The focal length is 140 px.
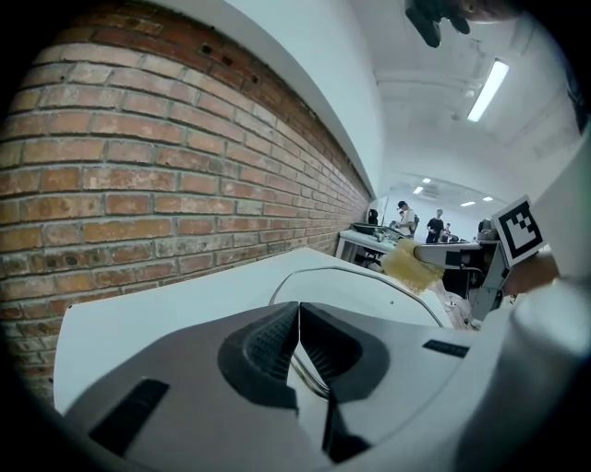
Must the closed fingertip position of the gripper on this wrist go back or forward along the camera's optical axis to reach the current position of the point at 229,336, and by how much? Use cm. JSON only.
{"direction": "back", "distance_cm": 5.2}

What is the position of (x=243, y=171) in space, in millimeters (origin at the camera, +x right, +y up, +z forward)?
(-180, 210, 423)

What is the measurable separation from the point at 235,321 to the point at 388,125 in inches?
155.25

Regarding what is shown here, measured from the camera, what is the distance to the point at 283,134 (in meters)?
0.507

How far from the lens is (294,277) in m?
0.380

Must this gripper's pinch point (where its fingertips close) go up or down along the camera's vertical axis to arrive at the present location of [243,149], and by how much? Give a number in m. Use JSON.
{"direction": "up", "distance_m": 0.328}

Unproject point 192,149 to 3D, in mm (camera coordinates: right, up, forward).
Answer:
(-271, 219, 278)

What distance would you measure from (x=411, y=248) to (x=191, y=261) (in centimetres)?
53.3

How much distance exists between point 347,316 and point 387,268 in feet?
0.639

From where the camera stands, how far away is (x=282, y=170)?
22.22 inches

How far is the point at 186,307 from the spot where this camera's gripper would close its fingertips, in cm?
23.2

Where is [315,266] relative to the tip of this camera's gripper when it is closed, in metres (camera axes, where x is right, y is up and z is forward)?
(0.054, -0.062, 0.368)

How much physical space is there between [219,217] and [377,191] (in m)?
2.940

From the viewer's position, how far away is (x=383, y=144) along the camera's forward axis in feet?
7.281

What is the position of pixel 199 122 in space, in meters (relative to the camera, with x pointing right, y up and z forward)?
(-0.259, 0.296, 0.261)

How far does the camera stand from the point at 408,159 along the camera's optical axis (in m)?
2.379

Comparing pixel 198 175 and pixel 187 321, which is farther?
pixel 198 175

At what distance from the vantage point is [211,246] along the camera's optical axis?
1.311 feet

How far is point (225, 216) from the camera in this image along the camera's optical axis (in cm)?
41.8

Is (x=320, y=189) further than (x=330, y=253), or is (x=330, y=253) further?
(x=330, y=253)

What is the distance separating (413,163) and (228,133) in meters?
3.634

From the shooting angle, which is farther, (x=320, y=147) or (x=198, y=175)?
(x=320, y=147)

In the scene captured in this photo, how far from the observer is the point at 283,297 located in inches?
11.49

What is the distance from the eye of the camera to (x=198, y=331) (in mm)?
57

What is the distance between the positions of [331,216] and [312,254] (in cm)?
67.0

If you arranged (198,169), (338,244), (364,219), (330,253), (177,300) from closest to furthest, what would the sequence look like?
(177,300)
(198,169)
(330,253)
(338,244)
(364,219)

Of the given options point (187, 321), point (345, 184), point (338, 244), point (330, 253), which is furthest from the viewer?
point (338, 244)
